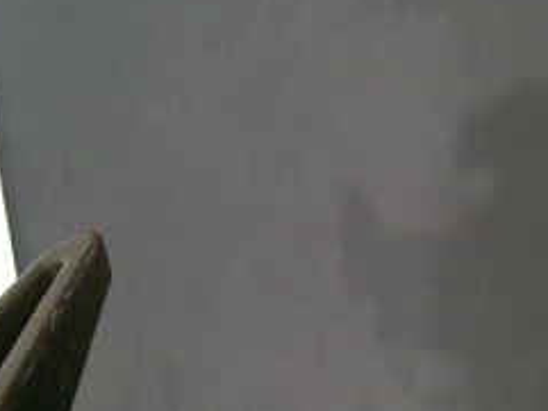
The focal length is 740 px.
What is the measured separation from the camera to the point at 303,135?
320mm

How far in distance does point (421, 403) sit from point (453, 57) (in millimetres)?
148

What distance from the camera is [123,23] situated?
34.0 cm

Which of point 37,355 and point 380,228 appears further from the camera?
point 380,228

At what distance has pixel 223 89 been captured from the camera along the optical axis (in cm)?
32.9

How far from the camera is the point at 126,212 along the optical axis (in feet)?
1.164

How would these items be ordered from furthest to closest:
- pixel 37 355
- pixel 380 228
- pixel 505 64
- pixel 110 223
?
pixel 110 223 > pixel 380 228 > pixel 505 64 > pixel 37 355

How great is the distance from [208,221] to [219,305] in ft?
0.131

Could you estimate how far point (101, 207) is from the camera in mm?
359

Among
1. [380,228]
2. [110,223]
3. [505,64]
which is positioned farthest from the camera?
[110,223]

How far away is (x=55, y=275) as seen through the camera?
11.0 centimetres

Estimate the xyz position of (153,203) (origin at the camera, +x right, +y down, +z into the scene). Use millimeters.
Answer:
(-55, 0, 349)

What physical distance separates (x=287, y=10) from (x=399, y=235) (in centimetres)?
10.4

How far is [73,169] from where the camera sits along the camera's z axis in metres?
0.360

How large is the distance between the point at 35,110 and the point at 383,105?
0.166 metres

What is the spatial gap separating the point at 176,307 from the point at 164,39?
0.122m

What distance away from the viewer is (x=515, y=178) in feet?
0.958

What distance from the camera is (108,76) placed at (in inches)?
13.64

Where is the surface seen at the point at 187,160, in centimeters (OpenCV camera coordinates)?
(-3.8, -1.9, 34.0)

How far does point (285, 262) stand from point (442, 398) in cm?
9.2

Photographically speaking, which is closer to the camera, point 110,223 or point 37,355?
point 37,355

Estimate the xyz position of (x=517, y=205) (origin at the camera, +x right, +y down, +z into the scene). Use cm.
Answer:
(9.8, 0.0, 29.3)

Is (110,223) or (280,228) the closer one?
(280,228)
